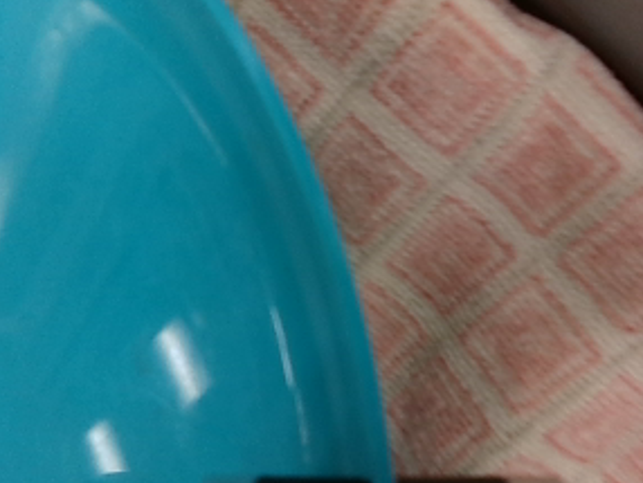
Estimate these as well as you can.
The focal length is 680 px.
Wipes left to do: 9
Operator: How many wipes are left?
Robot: There are 9 wipes left to do.
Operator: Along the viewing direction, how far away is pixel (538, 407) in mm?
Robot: 120
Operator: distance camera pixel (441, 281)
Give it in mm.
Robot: 124
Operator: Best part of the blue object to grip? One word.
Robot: Rim
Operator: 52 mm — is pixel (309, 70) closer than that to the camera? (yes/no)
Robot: no
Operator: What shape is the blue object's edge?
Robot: Smoothly curved
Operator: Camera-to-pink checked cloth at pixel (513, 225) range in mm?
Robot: 116
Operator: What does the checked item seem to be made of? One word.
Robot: Fabric
